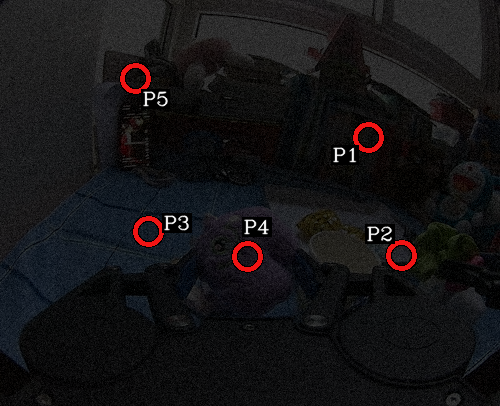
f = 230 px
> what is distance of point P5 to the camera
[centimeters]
From the lens, point P5 is about 50.9 centimetres away.
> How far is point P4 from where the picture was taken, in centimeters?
In camera coordinates, point P4 has a depth of 13.2 centimetres.
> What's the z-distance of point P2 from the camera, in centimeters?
The depth of point P2 is 36.1 centimetres.
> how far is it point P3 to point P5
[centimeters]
The distance from point P3 to point P5 is 43.9 centimetres.
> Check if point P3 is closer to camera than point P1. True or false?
True
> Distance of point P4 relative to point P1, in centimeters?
A straight line from point P1 to point P4 would be 67.0 centimetres long.
